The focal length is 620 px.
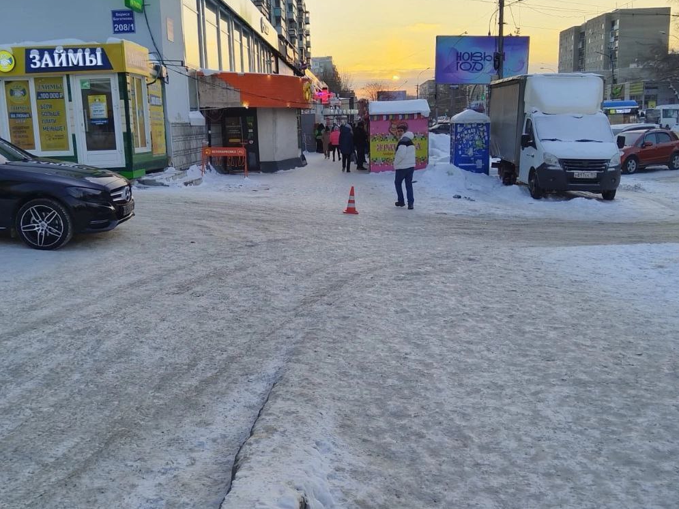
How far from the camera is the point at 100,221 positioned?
855 cm

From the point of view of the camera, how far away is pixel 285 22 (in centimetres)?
7645

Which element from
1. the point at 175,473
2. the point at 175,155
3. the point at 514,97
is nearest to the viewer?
the point at 175,473

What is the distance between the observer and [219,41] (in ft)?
102

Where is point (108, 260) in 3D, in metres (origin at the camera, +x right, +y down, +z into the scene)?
(-3.01, 0.08, 8.09)

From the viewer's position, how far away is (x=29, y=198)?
8244 millimetres

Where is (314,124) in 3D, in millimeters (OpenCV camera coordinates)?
(-1754, -9272, 44339)

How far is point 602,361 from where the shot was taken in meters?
4.80

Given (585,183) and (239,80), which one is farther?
(239,80)

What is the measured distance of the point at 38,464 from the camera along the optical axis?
335 centimetres

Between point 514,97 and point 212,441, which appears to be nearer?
point 212,441

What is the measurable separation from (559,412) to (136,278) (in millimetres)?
5088

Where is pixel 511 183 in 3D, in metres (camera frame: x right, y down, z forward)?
(5.33, -2.19, 19.32)

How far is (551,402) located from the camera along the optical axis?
161 inches

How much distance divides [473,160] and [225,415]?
18408 mm

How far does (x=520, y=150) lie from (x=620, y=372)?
1374cm

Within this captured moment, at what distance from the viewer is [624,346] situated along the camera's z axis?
5.15 metres

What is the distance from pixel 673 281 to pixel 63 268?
7.30 metres

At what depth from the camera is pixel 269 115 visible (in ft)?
82.5

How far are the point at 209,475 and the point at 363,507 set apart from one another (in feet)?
2.74

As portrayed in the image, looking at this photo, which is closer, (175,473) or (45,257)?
(175,473)

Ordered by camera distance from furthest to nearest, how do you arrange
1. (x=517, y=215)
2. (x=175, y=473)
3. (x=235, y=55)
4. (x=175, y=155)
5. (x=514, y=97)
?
1. (x=235, y=55)
2. (x=175, y=155)
3. (x=514, y=97)
4. (x=517, y=215)
5. (x=175, y=473)

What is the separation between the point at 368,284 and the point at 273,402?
3.38 m
